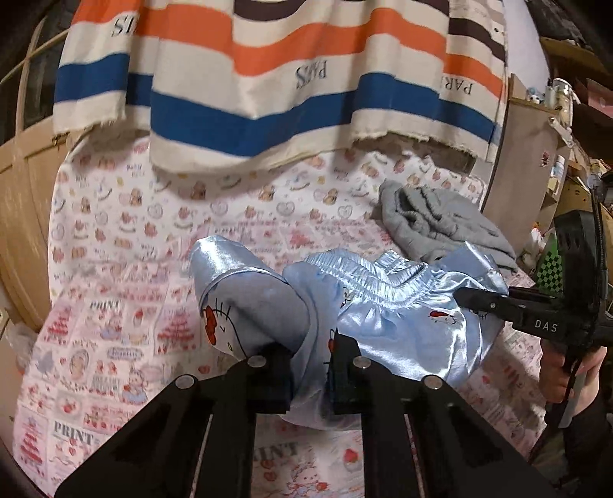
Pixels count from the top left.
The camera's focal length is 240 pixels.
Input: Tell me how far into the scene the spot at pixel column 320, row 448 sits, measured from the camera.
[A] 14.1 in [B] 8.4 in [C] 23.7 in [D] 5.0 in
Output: [D]
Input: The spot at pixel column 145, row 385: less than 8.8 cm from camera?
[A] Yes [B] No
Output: [B]
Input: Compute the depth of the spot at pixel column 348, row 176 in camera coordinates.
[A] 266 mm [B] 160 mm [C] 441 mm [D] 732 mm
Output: [C]
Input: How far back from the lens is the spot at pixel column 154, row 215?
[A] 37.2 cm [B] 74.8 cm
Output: [A]
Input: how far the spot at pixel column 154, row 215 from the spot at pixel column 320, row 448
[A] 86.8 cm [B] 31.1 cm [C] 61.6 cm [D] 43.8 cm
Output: [D]
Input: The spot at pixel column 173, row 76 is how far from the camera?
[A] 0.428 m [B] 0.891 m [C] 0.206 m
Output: [C]
